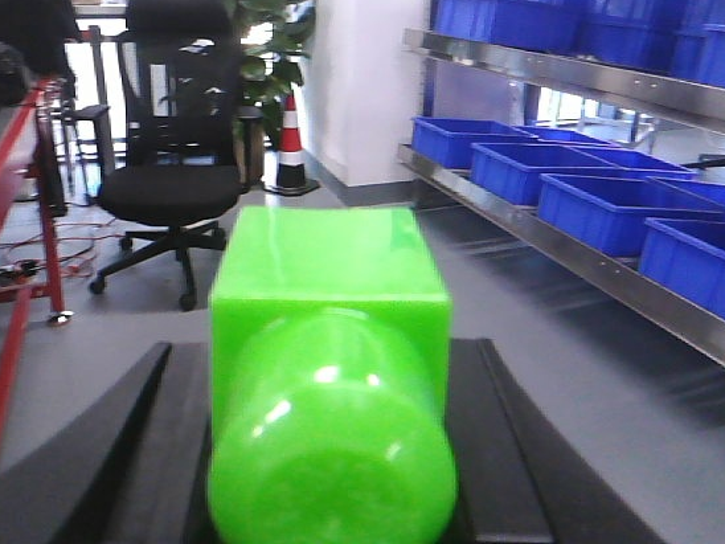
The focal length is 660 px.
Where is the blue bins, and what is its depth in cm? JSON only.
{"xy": [592, 207], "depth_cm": 194.1}
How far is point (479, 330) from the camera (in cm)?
214.5
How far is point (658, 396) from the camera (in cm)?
183.5
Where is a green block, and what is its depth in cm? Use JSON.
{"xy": [330, 286], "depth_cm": 9.0}
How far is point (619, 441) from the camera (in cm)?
166.9
